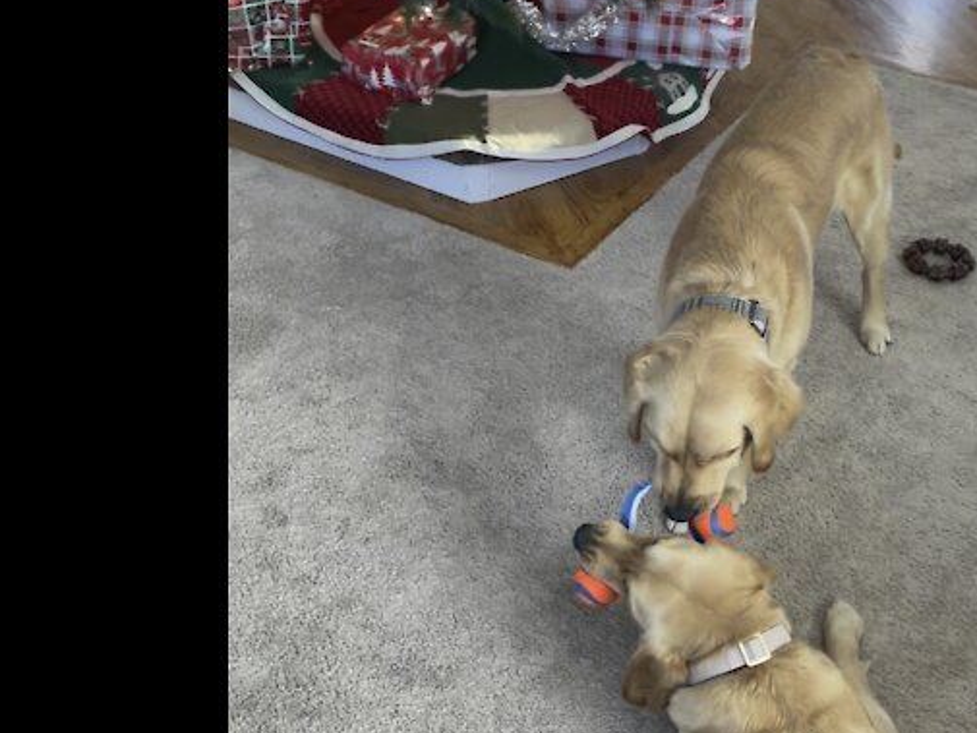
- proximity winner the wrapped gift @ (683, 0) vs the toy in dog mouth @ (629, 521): the toy in dog mouth
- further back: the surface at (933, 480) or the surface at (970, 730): the surface at (933, 480)
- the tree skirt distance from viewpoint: 2.74 meters
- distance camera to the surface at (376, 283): 2.39 meters
